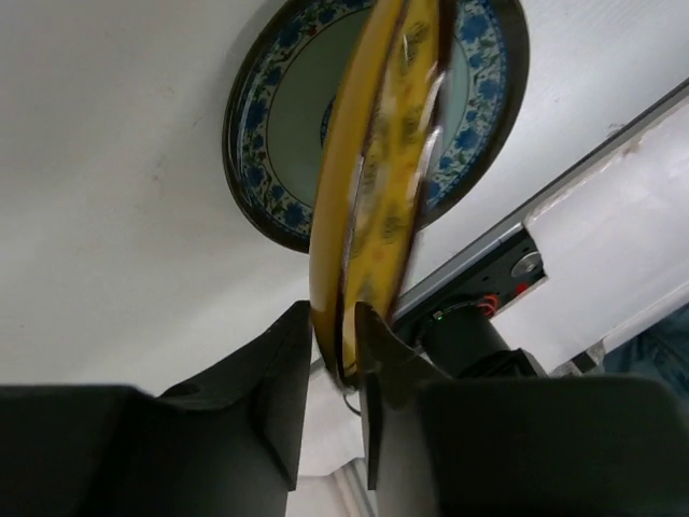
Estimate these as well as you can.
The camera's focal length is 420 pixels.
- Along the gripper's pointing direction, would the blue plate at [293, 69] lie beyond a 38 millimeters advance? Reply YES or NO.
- YES.
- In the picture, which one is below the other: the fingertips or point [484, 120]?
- The fingertips.
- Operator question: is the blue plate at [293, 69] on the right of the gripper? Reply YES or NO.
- NO.
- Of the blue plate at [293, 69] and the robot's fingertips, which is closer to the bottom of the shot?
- The robot's fingertips.
